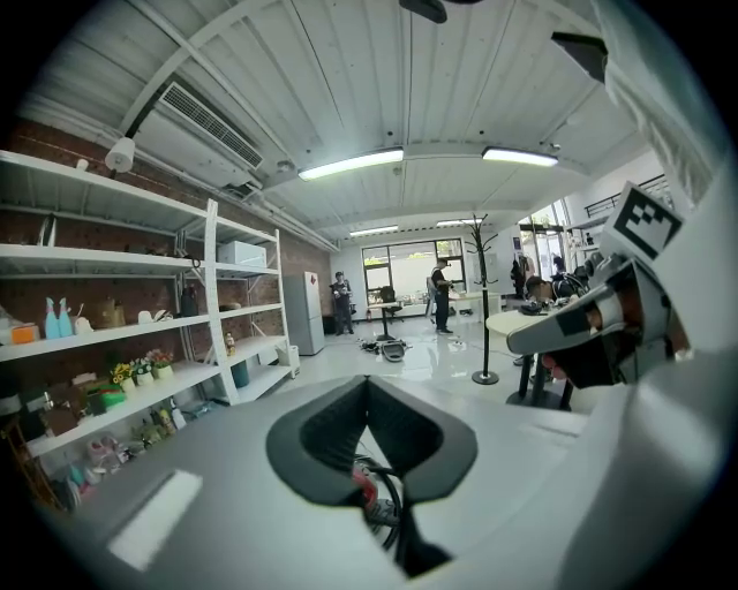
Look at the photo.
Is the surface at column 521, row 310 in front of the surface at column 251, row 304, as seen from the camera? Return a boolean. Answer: True
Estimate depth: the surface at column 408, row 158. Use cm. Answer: 157 cm
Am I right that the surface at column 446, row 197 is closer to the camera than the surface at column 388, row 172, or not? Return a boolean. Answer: False
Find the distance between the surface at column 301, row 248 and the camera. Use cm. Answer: 359 cm
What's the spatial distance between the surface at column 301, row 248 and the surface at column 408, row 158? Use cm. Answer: 280 cm
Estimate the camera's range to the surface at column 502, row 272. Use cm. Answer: 456 cm
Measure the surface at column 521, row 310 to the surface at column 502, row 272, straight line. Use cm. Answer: 459 cm
